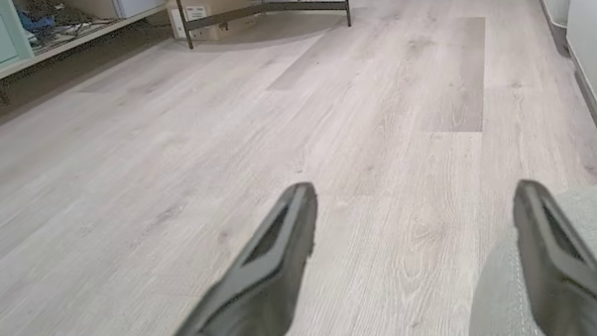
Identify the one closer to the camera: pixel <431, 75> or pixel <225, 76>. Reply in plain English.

It looks like pixel <431, 75> is nearer.

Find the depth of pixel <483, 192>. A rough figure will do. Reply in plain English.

That's 1.0 m.

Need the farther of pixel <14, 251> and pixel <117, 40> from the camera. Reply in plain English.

Farther: pixel <117, 40>

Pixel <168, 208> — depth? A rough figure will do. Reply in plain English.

The depth is 1.2 m.

